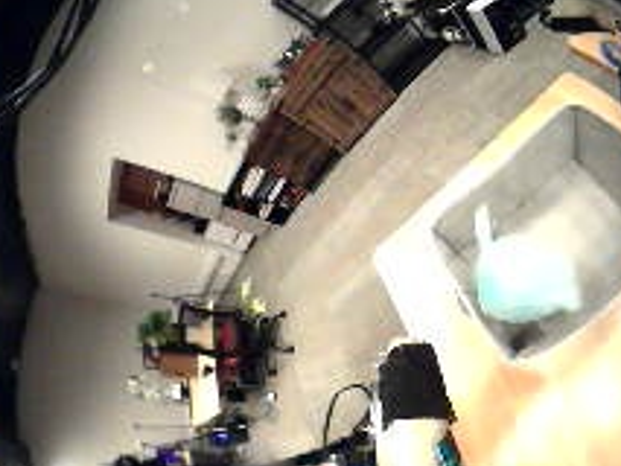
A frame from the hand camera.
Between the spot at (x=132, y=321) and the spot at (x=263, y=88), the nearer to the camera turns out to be the spot at (x=263, y=88).
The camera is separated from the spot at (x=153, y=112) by 1.7 metres.
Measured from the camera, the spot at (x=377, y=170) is 1.8 metres away.
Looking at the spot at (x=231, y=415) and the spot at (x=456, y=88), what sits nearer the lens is the spot at (x=456, y=88).
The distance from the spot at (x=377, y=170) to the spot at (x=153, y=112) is 2.2 metres.
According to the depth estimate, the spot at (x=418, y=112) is 1.6 metres from the camera.
